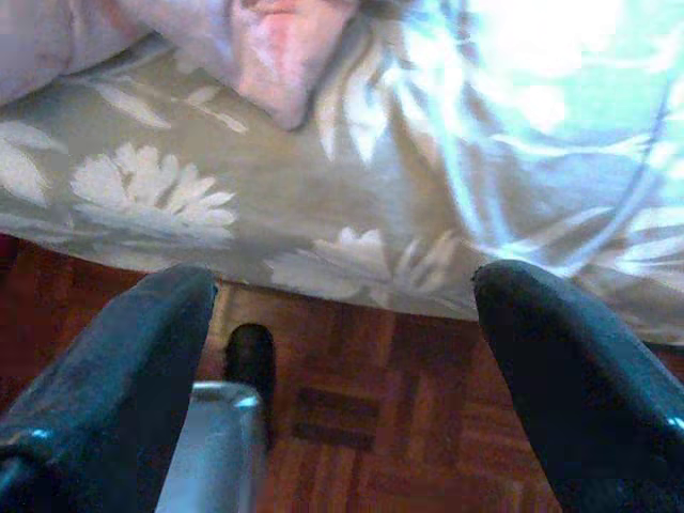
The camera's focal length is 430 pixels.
<question>Would you say pixel (392, 133) or pixel (533, 395) is farther from the camera?</question>
<answer>Pixel (392, 133).</answer>
<question>what depth is pixel (519, 294) at
No need to be exact.</question>
<answer>About 8 centimeters.</answer>
<question>Find the depth of pixel (648, 141). No need to be exact.</question>
<answer>About 25 centimeters.</answer>
<question>Which object, pixel (639, 289) or pixel (358, 385), has more distance to the camera?</question>
<answer>Pixel (358, 385).</answer>
<question>What is the distance between the camera and pixel (461, 98)? No need to be exact.</question>
<answer>About 25 centimeters.</answer>
<question>Distance, pixel (639, 289) to pixel (648, 141)? No need to be exact.</question>
<answer>About 10 centimeters.</answer>
